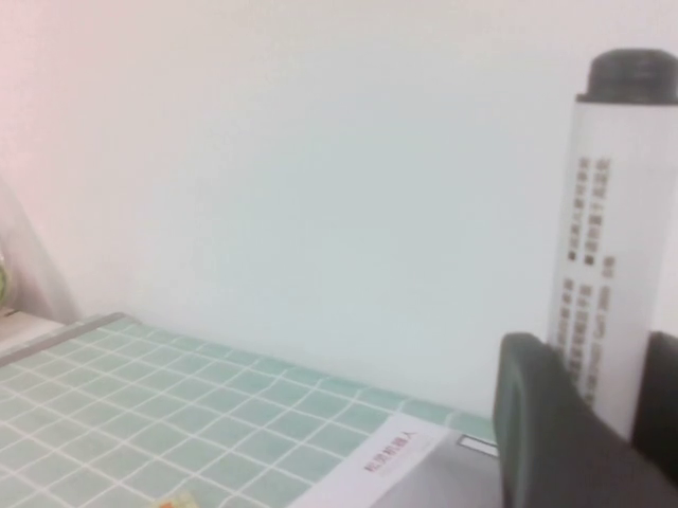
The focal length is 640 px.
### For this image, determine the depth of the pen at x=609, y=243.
0.096 metres

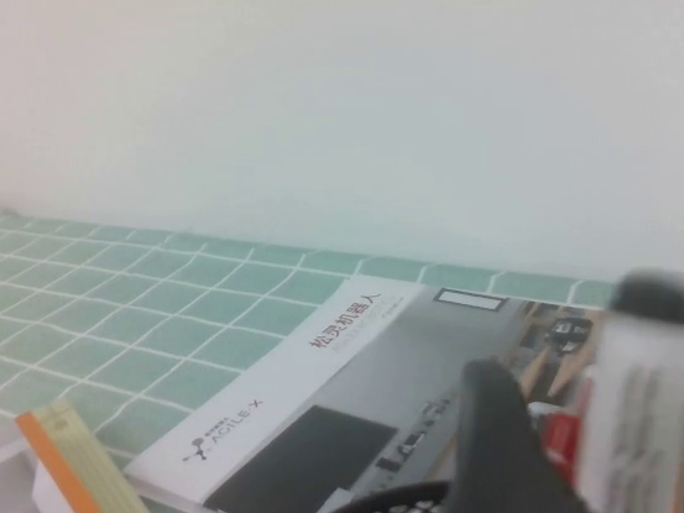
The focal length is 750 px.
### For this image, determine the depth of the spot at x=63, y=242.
0.647 metres

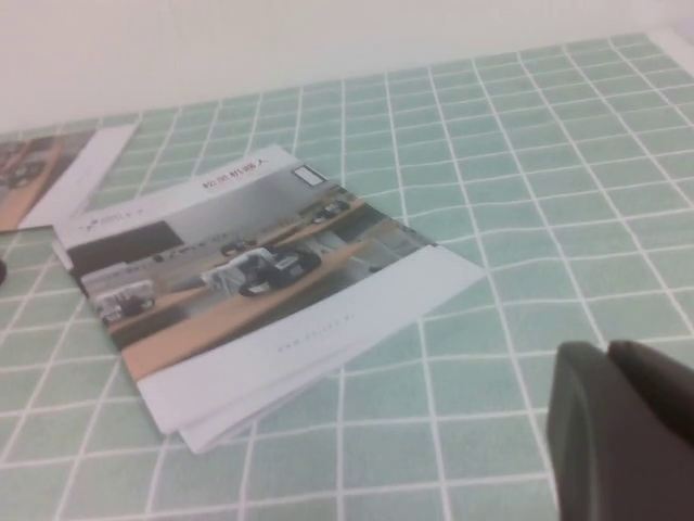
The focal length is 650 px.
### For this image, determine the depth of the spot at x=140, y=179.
0.628 metres

